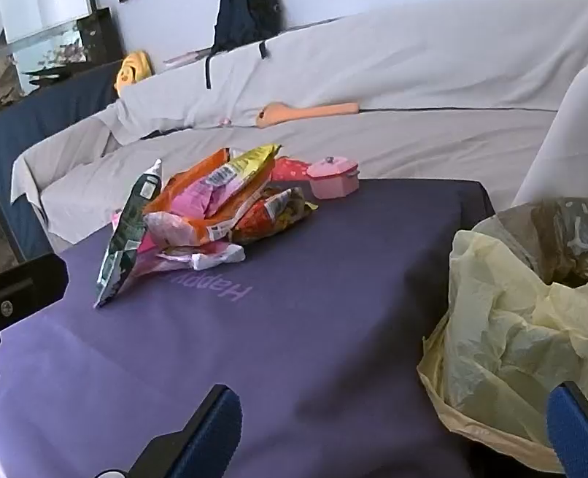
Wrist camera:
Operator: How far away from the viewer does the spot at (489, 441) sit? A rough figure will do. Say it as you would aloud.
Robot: twenty-five centimetres
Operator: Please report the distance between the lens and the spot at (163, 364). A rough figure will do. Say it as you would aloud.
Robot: thirty-three centimetres
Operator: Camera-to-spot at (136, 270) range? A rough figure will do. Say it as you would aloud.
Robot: forty-nine centimetres
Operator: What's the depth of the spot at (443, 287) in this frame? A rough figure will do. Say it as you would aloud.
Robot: thirty-eight centimetres
